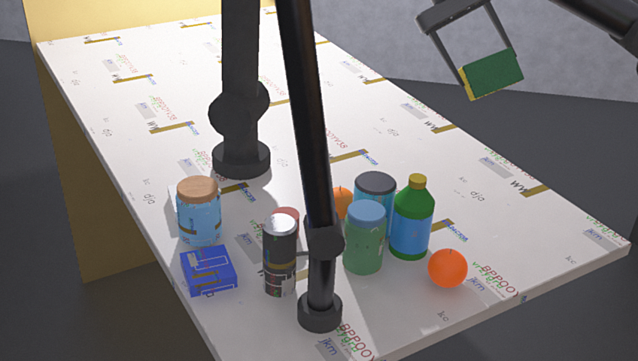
- Depth to the spot at pixel (296, 119), please. (in centimeters)
- Its depth is about 81.6 centimetres.
- camera to the jar at (198, 210) distance pls
(in centimeters)
- Close to 111.2 centimetres.
- I'm wondering how far the box at (208, 270) is from the jar at (198, 210). (in centimeters)
- ~10.4 centimetres
- The bottle at (411, 219): less than 300 centimetres from camera? Write 1 for yes and 0 for no.
- 1
